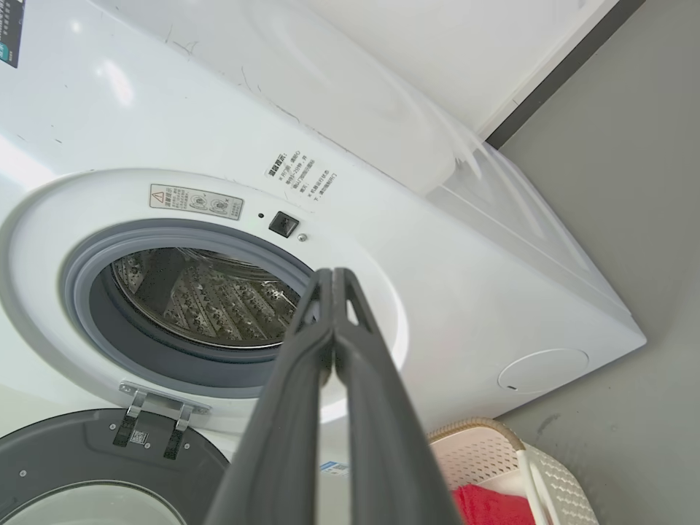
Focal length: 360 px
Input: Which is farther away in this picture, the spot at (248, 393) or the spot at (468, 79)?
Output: It's the spot at (468, 79).
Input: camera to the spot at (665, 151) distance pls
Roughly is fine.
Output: The depth is 553 mm.
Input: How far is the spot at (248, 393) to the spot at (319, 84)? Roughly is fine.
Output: That's roughly 449 mm.
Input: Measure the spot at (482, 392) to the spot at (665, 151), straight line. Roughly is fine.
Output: 465 mm
